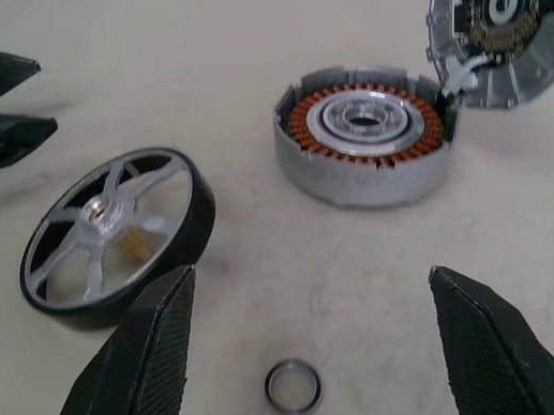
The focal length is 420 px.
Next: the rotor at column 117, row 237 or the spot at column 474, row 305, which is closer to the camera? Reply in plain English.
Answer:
It's the spot at column 474, row 305.
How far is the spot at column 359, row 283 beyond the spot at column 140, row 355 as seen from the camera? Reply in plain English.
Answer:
10.3 cm more distance.
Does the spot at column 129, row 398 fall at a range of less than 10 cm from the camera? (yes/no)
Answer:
yes
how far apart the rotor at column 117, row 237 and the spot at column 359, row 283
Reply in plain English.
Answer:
roughly 9.8 cm
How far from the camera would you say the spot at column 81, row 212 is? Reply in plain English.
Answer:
About 16.8 cm from the camera.
